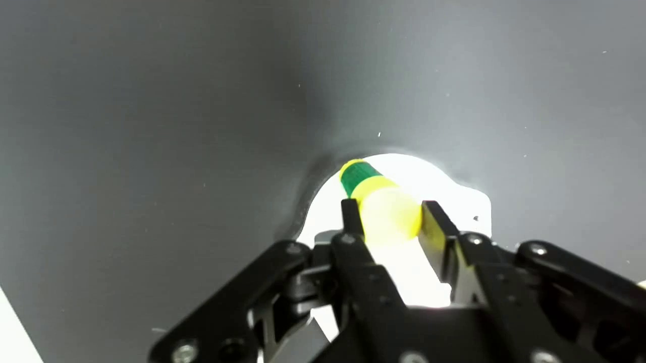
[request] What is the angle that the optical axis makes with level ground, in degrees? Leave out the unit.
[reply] 78
